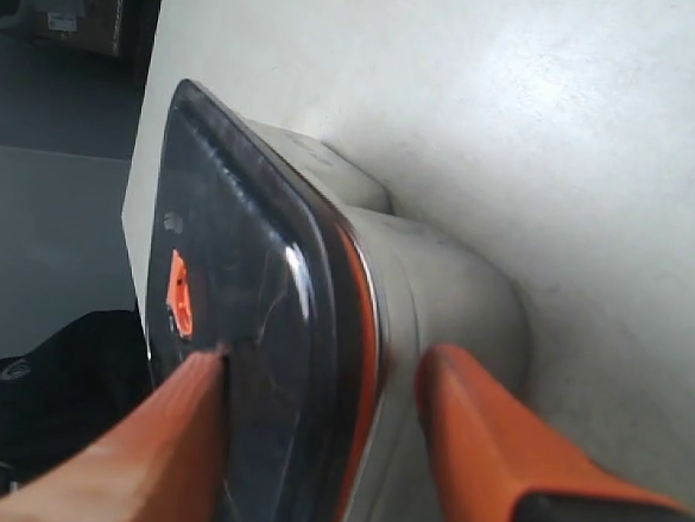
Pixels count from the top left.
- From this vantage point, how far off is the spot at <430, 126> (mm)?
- About 228 millimetres
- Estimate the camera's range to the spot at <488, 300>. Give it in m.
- About 0.173 metres
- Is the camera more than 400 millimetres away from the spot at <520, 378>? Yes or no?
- No
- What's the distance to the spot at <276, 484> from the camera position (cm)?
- About 14.3 centimetres
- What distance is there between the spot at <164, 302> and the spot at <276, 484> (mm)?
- About 138 millimetres
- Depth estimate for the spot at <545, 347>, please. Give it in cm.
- About 17.4 centimetres
